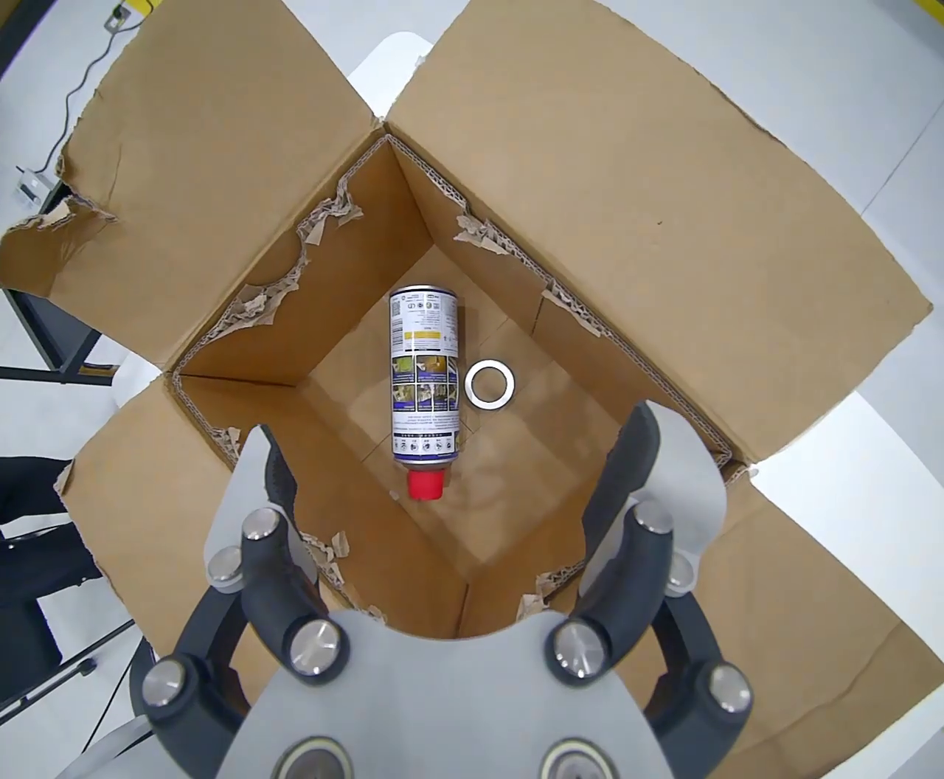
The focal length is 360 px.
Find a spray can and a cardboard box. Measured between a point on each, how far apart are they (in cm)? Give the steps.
Spray can: at (422, 375), depth ≈ 31.7 cm
Cardboard box: at (628, 186), depth ≈ 18.8 cm
Gap across the image ≈ 16.2 cm
Depth gap = 31.7 − 18.8 = 12.9 cm
Total distance = √(gap across the image² + depth gap²) = √(16.2² + 12.9²) = 20.7 cm
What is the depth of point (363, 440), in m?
0.39
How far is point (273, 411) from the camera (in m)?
0.32
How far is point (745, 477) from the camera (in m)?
0.19
